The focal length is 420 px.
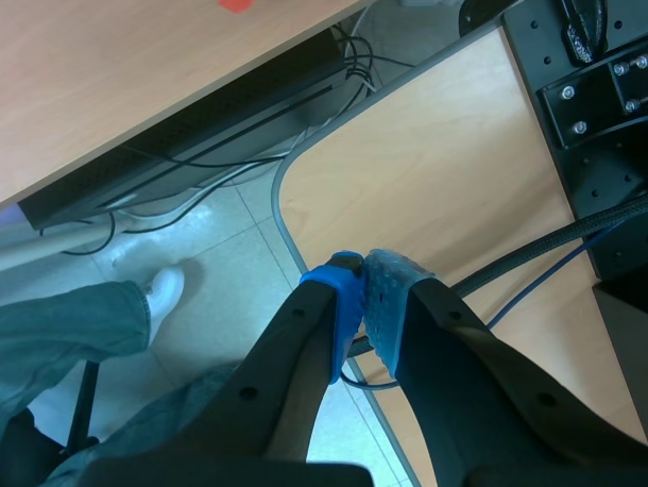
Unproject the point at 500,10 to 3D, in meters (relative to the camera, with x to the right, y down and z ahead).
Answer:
(0.168, -0.221, 0.397)

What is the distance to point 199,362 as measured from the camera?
1.172 metres

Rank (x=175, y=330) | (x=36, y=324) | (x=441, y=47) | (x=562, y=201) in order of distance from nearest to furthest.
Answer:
1. (x=562, y=201)
2. (x=36, y=324)
3. (x=441, y=47)
4. (x=175, y=330)

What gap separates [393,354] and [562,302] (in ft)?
1.120

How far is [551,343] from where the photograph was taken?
394mm

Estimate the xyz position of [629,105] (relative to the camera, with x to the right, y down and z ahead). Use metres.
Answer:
(0.241, -0.109, 0.327)

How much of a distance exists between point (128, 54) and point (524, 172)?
35.8 cm

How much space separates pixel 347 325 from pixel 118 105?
348 millimetres

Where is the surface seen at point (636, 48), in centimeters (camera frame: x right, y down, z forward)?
(24.1, -15.0, 32.1)

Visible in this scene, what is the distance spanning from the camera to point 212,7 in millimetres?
352

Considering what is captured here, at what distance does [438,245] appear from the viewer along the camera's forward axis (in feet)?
1.239

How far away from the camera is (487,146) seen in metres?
0.360

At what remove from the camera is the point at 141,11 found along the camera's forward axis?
353 millimetres

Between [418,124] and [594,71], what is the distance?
142 mm

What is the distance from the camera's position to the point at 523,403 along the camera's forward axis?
0.064m

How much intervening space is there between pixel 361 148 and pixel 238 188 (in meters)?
0.766

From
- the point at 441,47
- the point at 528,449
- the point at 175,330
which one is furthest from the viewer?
the point at 175,330

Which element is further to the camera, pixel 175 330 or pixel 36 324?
pixel 175 330

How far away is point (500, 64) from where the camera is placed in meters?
0.348

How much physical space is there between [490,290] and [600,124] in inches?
6.48

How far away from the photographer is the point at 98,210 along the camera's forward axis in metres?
0.664

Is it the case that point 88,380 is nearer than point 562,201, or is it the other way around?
point 562,201
